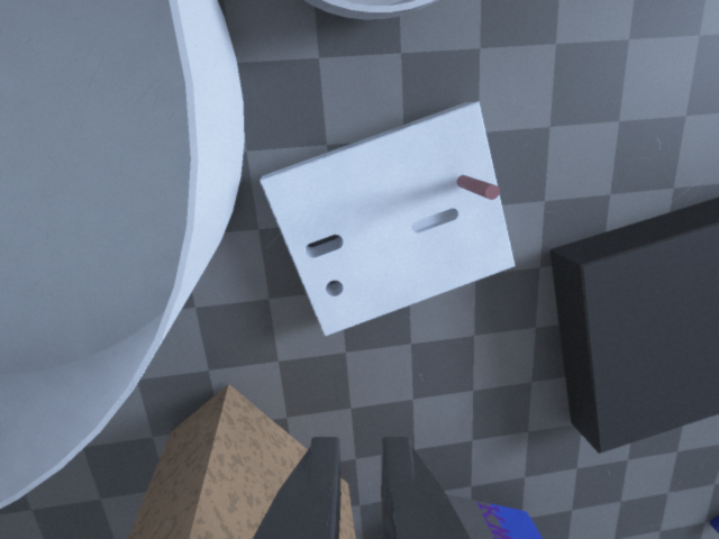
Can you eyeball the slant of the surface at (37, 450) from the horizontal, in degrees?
90 deg.
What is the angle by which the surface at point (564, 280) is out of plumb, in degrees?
0 deg.
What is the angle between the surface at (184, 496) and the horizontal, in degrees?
90 deg.
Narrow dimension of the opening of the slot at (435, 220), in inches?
0.2 in.
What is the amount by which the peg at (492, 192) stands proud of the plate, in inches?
1.1 in.
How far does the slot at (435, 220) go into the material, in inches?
0.2 in.
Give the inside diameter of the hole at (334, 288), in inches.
0.3 in.
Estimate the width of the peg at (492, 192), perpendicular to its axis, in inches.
0.2 in.
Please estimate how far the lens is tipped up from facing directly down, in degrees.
20 deg.
